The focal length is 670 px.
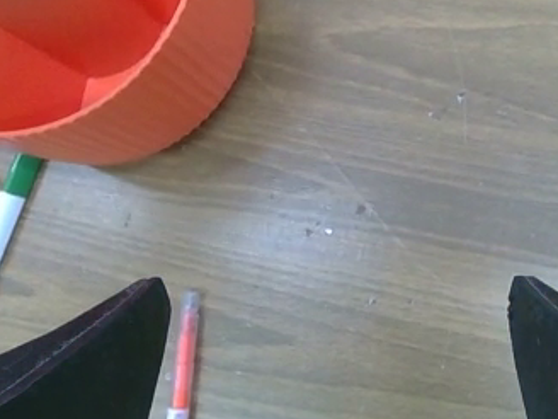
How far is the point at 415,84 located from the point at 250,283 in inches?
4.84

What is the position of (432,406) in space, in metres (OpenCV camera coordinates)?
(0.069, 0.088, 0.295)

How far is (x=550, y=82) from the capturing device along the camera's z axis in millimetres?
296

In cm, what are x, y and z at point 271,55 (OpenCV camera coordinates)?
(-0.3, -7.6, 33.2)

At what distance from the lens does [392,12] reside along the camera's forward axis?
31.9 cm

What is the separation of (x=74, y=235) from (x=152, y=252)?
43 mm

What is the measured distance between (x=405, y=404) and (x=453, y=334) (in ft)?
0.125

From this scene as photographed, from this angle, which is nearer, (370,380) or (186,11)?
(186,11)

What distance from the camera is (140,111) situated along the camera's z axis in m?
0.260

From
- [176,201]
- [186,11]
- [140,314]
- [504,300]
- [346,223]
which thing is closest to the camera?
[140,314]

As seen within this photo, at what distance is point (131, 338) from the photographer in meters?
0.130

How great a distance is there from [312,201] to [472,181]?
0.248 feet

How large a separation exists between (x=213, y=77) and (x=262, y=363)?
133 millimetres

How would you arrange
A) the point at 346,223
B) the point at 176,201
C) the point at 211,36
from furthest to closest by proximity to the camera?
1. the point at 176,201
2. the point at 346,223
3. the point at 211,36

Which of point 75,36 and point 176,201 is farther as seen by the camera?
point 176,201

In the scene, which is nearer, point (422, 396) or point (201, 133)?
point (422, 396)

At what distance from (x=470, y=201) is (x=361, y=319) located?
0.074 meters

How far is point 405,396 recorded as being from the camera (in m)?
0.298

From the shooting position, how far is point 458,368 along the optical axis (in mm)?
293

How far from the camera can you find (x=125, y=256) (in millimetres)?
340

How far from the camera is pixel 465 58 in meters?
0.307

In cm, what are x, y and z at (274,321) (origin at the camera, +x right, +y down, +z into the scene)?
(-0.1, 5.2, 31.7)

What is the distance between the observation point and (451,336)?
296mm
